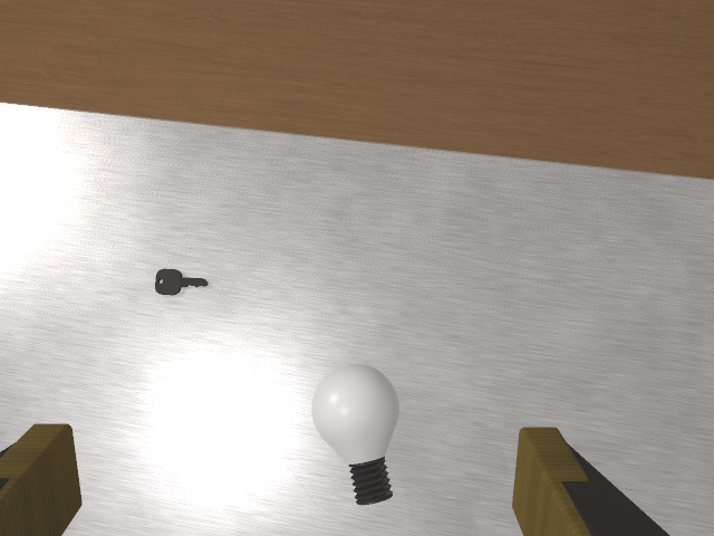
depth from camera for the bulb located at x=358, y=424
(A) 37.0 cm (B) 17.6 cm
A
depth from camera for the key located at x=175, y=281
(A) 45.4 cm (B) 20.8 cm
A
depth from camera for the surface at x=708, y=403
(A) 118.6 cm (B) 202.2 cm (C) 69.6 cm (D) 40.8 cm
D
